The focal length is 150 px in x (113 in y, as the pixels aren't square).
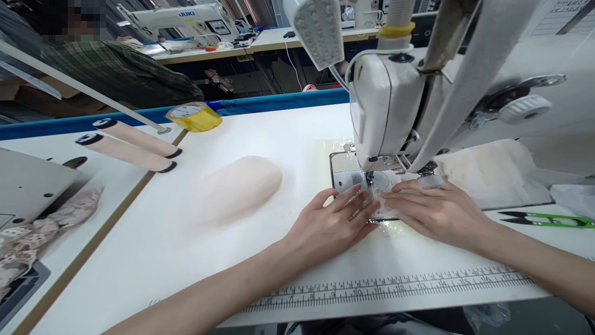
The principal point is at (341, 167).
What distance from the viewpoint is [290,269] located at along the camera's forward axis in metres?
0.159

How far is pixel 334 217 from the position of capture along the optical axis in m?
0.177

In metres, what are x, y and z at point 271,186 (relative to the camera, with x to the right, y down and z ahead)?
(-0.123, 0.044, 0.261)

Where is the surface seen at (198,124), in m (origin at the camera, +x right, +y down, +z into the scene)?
(-0.367, -0.148, 0.381)

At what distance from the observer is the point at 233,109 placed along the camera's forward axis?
0.524 m

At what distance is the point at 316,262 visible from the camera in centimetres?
16.5

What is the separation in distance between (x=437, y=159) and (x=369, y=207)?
170 mm

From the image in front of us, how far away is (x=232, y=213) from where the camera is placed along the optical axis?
0.811 feet

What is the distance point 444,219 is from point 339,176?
17.4cm

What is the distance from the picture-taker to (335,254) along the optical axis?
169mm

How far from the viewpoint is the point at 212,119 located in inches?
15.67

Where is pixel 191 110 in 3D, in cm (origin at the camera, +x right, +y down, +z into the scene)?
(-40.9, -20.8, 40.5)

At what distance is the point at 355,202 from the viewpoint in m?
0.220

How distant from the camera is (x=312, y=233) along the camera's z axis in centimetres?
17.0

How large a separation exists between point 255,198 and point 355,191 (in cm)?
16.9
